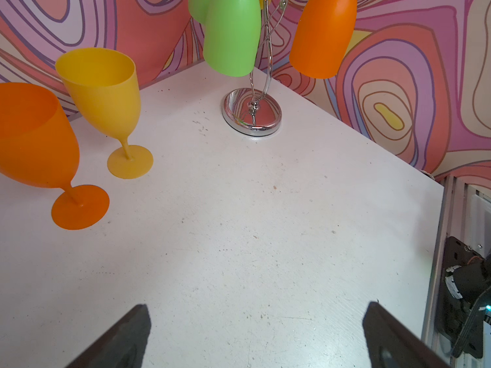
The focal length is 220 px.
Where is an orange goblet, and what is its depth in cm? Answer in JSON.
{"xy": [7, 119], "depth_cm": 23.7}
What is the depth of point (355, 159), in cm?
53.5
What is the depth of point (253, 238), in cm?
37.4
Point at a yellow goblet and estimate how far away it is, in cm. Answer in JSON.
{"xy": [96, 71], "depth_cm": 29.9}
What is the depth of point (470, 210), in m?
0.521
